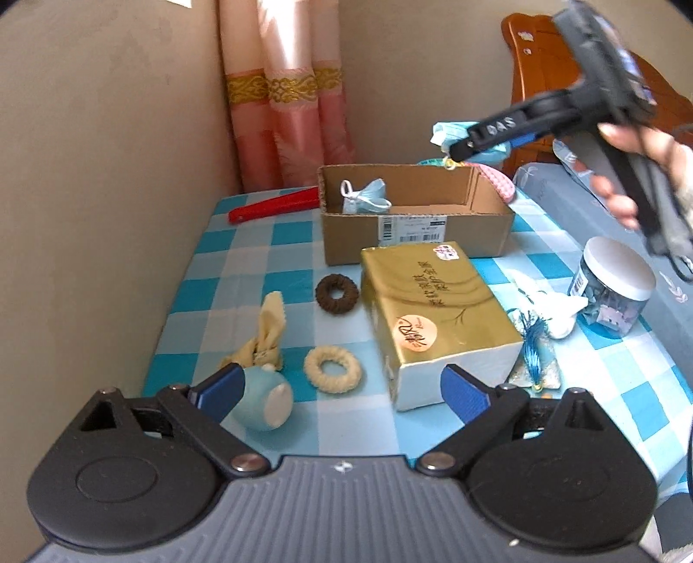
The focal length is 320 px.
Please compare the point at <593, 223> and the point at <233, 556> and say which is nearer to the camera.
The point at <233, 556>
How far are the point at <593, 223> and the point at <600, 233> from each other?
Around 4.2 cm
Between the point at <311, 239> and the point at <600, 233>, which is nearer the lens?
The point at <311, 239>
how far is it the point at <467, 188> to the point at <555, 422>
Around 43.8 cm
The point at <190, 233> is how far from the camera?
Around 40.2 cm
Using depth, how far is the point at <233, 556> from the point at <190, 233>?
Around 43.1 cm
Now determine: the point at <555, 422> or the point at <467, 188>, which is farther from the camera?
The point at <467, 188>
